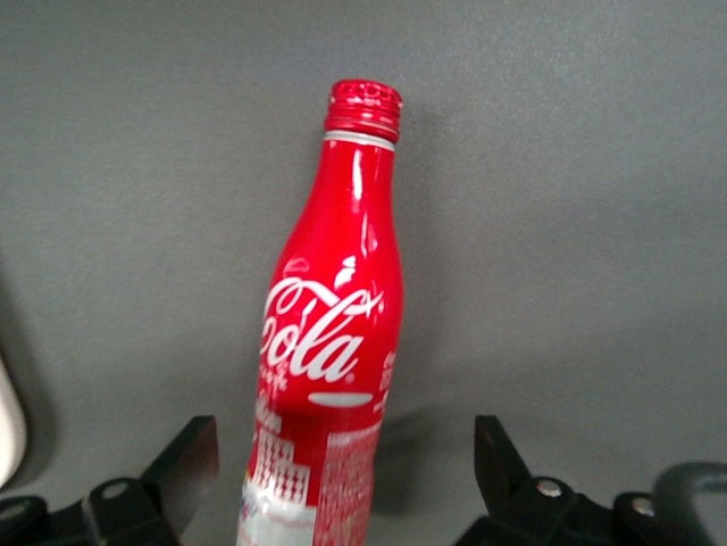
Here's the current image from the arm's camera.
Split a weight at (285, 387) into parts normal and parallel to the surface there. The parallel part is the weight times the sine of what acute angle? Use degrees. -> 24
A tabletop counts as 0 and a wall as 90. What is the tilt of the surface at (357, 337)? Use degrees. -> 20
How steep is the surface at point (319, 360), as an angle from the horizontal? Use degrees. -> 1
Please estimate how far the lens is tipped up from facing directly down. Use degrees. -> 5
